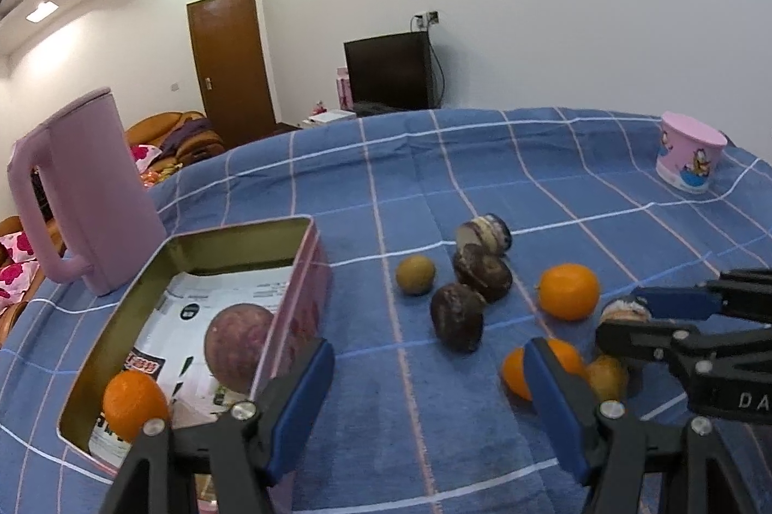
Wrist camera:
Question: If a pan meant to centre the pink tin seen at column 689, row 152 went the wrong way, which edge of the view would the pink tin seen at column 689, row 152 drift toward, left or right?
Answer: Right.

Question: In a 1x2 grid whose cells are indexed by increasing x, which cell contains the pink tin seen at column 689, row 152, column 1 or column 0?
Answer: Column 1.

